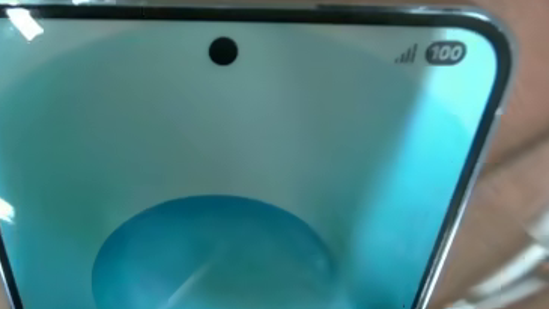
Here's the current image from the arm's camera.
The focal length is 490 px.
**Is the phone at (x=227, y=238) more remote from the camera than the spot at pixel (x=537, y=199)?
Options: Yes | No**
No

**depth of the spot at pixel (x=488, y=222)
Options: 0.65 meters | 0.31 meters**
0.31 meters

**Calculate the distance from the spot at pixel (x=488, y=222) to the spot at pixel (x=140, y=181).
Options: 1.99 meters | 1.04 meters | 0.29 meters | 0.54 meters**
0.29 meters

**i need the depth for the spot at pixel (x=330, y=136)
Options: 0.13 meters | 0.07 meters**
0.07 meters

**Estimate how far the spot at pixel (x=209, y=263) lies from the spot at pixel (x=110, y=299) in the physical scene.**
0.02 meters

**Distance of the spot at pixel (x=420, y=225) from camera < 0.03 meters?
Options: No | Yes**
No

